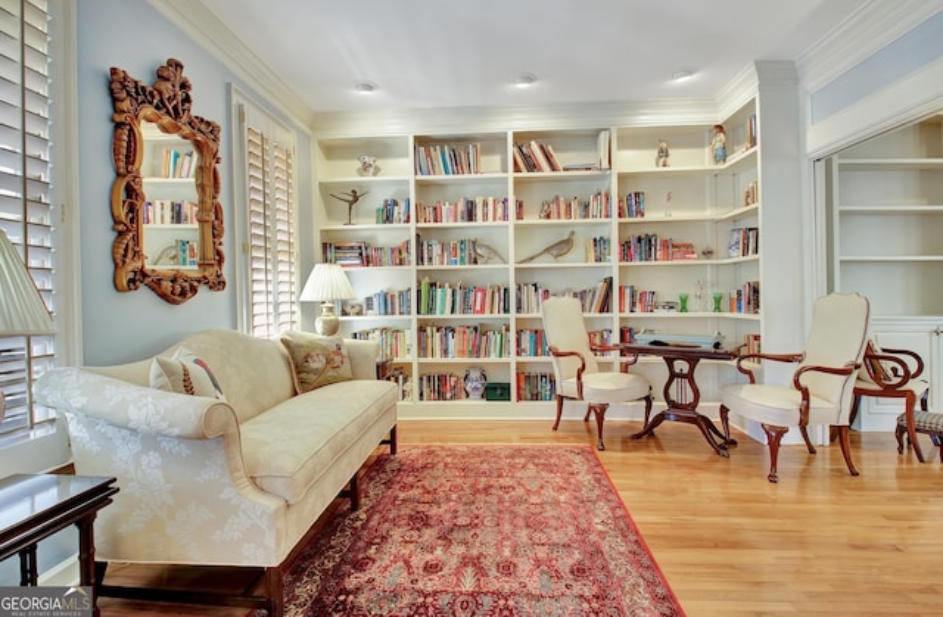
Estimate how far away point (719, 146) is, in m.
4.055
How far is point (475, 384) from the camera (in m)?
4.340
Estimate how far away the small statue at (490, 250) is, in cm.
443.0
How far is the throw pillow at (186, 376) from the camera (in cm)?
181.7
